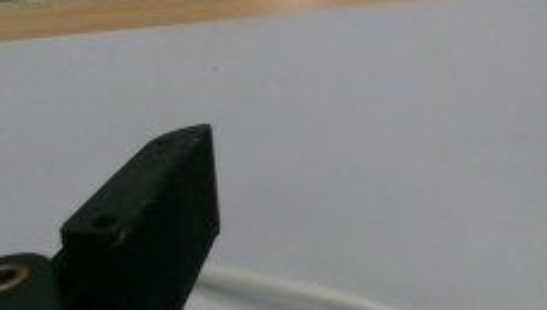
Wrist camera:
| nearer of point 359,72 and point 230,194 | point 230,194 |
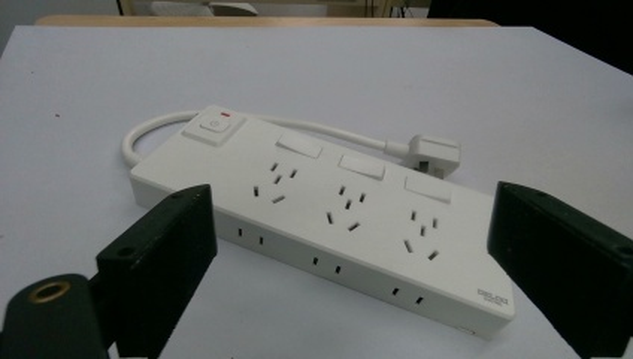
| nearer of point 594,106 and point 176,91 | point 176,91 |
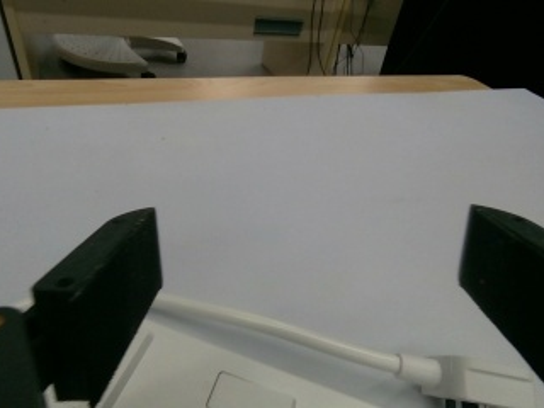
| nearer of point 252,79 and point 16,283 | point 16,283 |
